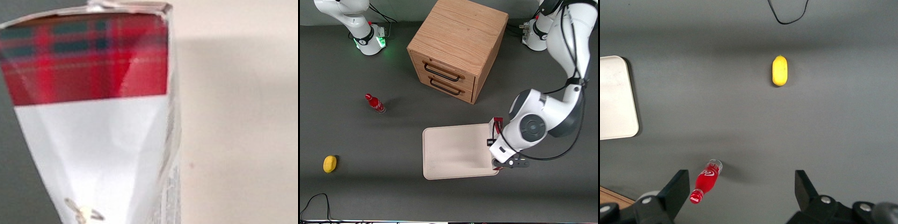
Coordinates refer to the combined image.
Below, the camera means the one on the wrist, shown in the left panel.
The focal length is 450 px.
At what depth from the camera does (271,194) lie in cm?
33.1

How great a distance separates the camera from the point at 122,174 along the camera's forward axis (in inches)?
4.80

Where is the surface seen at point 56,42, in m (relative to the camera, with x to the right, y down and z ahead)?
(-0.025, -0.018, 0.121)

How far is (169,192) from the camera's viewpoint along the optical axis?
1.027ft

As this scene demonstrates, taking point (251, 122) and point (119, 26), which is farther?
point (251, 122)

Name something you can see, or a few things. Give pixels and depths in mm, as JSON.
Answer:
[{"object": "red cookie box", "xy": [88, 106], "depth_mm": 122}]

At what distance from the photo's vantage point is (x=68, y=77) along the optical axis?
0.121 m

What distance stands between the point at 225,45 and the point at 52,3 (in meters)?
0.121

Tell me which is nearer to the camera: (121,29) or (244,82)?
(121,29)

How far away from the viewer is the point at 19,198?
330mm

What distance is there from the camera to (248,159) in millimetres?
327

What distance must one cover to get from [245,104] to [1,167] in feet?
0.594

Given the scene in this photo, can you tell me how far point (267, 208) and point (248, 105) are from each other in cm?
8.0

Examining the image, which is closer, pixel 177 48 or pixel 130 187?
pixel 130 187

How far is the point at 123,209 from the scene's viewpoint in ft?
0.397

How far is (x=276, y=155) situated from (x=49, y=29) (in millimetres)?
244

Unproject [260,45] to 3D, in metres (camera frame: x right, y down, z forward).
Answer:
(0.078, -0.046, 0.314)

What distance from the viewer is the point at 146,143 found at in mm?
123
